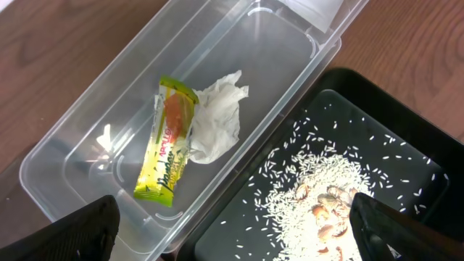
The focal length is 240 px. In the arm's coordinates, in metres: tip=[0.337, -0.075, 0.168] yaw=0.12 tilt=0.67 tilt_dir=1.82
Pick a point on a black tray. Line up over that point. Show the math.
Black tray: at (239, 225)
Going straight down, the gripper lands at: (245, 197)
Offset right in the picture ~ -0.008 m
Offset up in the picture ~ -0.030 m
Picture right, in the arm's axes = (cos(yaw), sin(yaw)) = (cos(0.12), sin(0.12)) = (0.993, 0.120)
Picture up, in the arm's axes = (-sin(yaw), cos(yaw)) = (-0.120, 0.993)
Move = offset right * picture right + offset up * picture up = -0.008 * (0.993, 0.120) + (-0.030) * (-0.120, 0.993) = (-0.004, -0.031) m
New position = tip + move = (0.337, -0.075) + (-0.004, -0.031) = (0.333, -0.106) m
Distance to move = sqrt((-0.004)**2 + (-0.031)**2) = 0.031 m
Lined up before moving (within 0.02 m)? 0.031 >= 0.02, so no
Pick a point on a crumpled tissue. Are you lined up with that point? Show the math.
Crumpled tissue: at (217, 122)
Going straight down, the gripper lands at: (245, 197)
Offset right in the picture ~ -0.029 m
Offset up in the picture ~ 0.079 m
Picture right, in the arm's axes = (cos(yaw), sin(yaw)) = (cos(0.12), sin(0.12)) = (0.993, 0.120)
Picture up, in the arm's axes = (-sin(yaw), cos(yaw)) = (-0.120, 0.993)
Move = offset right * picture right + offset up * picture up = -0.029 * (0.993, 0.120) + 0.079 * (-0.120, 0.993) = (-0.038, 0.075) m
New position = tip + move = (0.337, -0.075) + (-0.038, 0.075) = (0.299, 0.000) m
Distance to move = sqrt((-0.038)**2 + 0.075**2) = 0.084 m
Lined up (within 0.02 m)? 0.084 >= 0.02, so no
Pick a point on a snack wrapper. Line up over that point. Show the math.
Snack wrapper: at (170, 148)
Going straight down, the gripper lands at: (245, 197)
Offset right in the picture ~ -0.075 m
Offset up in the picture ~ 0.048 m
Picture right, in the arm's axes = (cos(yaw), sin(yaw)) = (cos(0.12), sin(0.12)) = (0.993, 0.120)
Picture up, in the arm's axes = (-sin(yaw), cos(yaw)) = (-0.120, 0.993)
Move = offset right * picture right + offset up * picture up = -0.075 * (0.993, 0.120) + 0.048 * (-0.120, 0.993) = (-0.080, 0.039) m
New position = tip + move = (0.337, -0.075) + (-0.080, 0.039) = (0.257, -0.036) m
Distance to move = sqrt((-0.080)**2 + 0.039**2) = 0.089 m
Lined up before moving (within 0.02 m)? 0.089 >= 0.02, so no
